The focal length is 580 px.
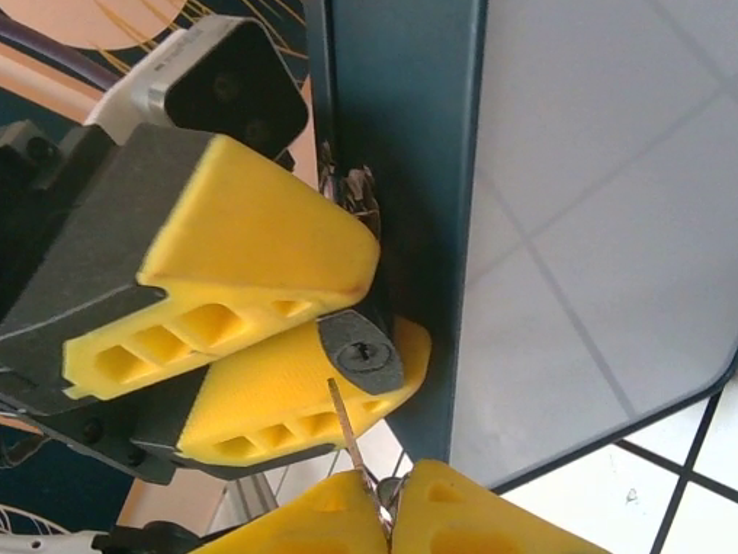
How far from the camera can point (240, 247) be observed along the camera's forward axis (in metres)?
0.100

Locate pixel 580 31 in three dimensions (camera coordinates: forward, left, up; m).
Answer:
(0.107, -0.039, 0.046)

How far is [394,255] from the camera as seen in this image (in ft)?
0.474

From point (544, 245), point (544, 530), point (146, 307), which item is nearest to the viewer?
point (544, 530)

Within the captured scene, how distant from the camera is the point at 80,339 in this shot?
0.104 meters

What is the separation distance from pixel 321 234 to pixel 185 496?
717 mm

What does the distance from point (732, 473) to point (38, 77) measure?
0.714 metres

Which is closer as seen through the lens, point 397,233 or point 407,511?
point 407,511

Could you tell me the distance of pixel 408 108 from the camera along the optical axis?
122mm

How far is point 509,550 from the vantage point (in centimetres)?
6.8

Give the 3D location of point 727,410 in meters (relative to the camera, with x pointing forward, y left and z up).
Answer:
(0.207, -0.132, -0.049)

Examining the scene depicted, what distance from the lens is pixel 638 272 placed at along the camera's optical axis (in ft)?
0.486

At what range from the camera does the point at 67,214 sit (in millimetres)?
132

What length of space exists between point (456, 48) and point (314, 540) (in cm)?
8.3

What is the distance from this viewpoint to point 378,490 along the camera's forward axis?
0.268 ft

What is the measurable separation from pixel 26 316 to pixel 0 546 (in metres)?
0.362

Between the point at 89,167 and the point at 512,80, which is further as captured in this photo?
the point at 89,167
